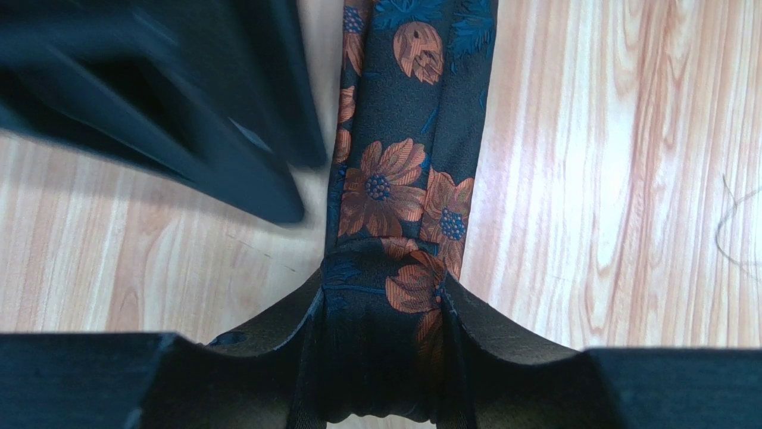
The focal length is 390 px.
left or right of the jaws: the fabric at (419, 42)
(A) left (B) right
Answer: B
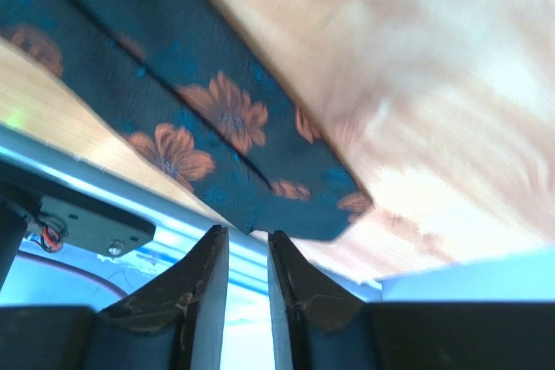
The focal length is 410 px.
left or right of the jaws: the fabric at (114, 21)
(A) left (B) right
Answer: A
